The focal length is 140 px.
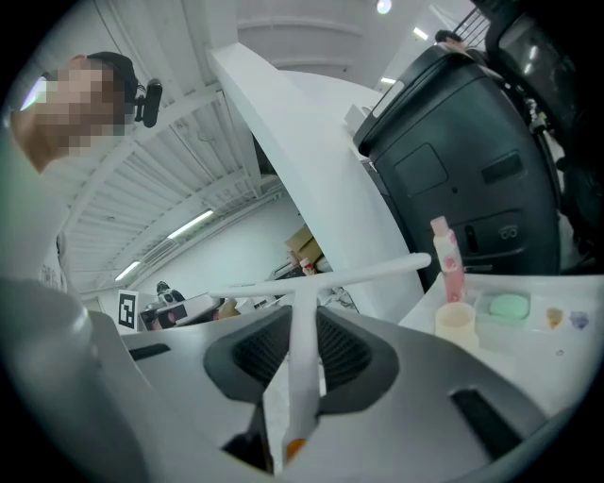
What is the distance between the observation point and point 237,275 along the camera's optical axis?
11.872 feet

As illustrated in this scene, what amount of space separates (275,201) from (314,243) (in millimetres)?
2639

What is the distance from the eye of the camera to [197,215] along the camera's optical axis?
102.47 inches

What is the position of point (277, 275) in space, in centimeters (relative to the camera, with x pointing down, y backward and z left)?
(42.7, -158.8, 26.9)

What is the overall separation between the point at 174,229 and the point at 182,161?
1.75 meters

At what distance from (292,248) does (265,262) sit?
2218 mm

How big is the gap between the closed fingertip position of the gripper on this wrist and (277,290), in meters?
0.03

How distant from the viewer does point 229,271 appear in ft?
11.81

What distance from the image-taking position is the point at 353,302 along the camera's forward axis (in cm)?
57.0

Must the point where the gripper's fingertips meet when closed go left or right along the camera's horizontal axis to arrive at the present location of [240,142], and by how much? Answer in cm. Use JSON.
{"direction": "left", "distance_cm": 83.7}

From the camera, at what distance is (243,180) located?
2.77 meters

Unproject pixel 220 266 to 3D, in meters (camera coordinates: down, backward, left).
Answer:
(0.764, -3.569, 2.233)

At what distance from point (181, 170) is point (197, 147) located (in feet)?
1.57

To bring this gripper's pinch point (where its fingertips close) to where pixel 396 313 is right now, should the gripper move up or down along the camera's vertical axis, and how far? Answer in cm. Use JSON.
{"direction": "down", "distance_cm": 21.7}

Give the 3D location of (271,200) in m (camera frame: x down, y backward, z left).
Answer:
(-1.100, -3.926, 0.857)

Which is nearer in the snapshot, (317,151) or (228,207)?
(317,151)

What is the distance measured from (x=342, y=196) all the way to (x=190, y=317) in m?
0.46

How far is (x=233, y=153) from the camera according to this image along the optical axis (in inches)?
80.09

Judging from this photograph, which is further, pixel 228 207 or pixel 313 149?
pixel 228 207

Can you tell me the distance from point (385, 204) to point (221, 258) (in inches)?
160.35

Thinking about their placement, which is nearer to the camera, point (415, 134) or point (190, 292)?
point (415, 134)

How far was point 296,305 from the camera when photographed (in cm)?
10.8

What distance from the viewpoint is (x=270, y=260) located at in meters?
3.77

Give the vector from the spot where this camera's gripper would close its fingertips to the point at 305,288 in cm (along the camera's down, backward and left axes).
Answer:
(-1.1, -1.1, -1.0)

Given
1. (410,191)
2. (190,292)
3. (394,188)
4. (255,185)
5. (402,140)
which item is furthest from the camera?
(190,292)

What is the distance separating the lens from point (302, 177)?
1.354 feet

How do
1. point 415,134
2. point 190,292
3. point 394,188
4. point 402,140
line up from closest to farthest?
1. point 415,134
2. point 402,140
3. point 394,188
4. point 190,292
